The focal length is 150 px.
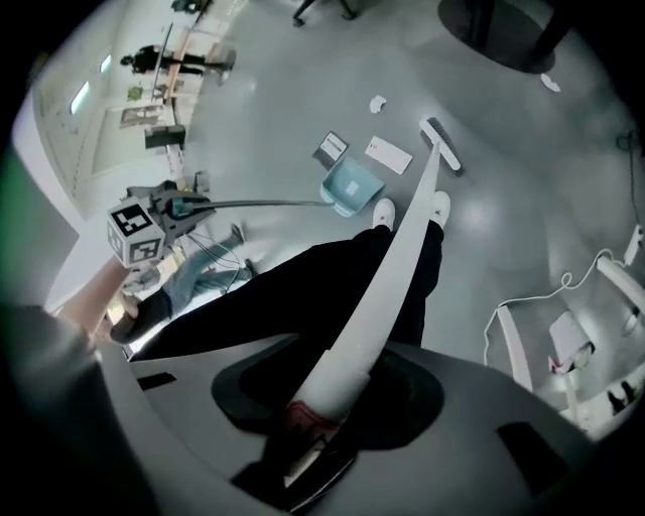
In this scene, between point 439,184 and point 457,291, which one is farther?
point 457,291

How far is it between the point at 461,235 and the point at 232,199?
197.6 centimetres

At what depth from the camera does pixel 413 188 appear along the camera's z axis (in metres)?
0.60

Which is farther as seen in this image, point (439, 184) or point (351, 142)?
point (351, 142)

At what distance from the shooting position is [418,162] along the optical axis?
53.7 centimetres

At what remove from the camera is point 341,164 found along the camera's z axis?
734 millimetres

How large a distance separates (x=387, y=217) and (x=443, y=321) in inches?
27.92

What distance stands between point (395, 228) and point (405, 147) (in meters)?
0.38

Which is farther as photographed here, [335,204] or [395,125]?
[335,204]

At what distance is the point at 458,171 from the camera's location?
1.508 feet

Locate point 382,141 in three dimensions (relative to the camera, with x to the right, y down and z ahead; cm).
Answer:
(26.3, -53.7, 57.8)

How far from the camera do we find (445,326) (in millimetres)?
733

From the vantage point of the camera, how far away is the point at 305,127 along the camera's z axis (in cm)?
73.3

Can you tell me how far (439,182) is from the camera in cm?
52.2

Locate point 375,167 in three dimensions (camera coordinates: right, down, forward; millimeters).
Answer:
(240, -434, 650)

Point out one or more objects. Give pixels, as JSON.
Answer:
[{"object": "white broom handle", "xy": [388, 293]}]

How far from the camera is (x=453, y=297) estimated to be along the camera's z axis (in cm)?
66.3

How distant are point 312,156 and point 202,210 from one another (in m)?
0.76
